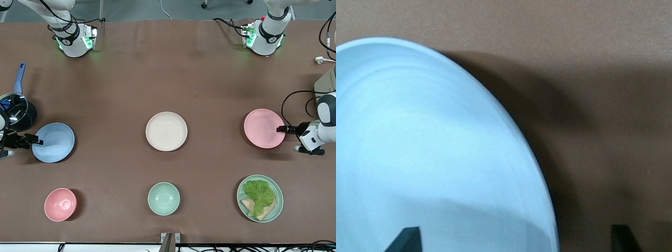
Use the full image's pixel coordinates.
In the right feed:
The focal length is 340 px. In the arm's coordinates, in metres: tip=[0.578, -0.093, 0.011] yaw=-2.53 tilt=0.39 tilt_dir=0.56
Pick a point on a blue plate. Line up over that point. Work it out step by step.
Blue plate: pixel (405, 171)
Going straight down, the gripper lands at: (527, 223)
Offset right in the image ≈ -0.080 m
Offset up in the image ≈ 0.020 m
Image right, in the arm's axes = (cos(yaw), sin(yaw)) = (cos(-2.53), sin(-2.53)) = (-0.819, -0.574)
Image up, in the arm's axes = (-sin(yaw), cos(yaw)) = (0.574, -0.819)
Move = offset right · image right + offset up · image up = -0.080 · (-0.819, -0.574) + 0.020 · (0.574, -0.819) = (0.077, 0.030) m
New position = tip + move = (0.578, -0.093) + (0.077, 0.030) = (0.655, -0.063) m
Length of the move = √(0.077² + 0.030²) = 0.083 m
Lined up before the move (within 0.02 m)? 0.083 ≥ 0.02, so no
